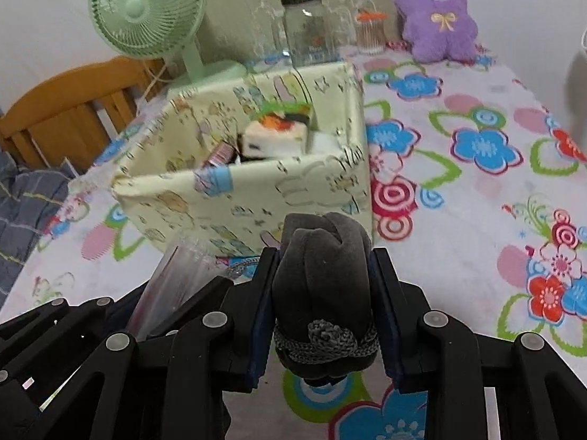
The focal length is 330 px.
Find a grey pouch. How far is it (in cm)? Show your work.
Location: (324, 279)
Edge pixels: (272, 301), (372, 297)
Apparent span = √((372 − 272)² + (301 − 297)²) = 100 px
True span ≈ 2.9 cm
Depth = focal length × true span ÷ apparent span = 330 × 2.9 ÷ 100 = 9.6 cm
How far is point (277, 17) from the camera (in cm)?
62.3
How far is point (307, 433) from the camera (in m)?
0.149
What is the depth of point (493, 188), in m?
0.273
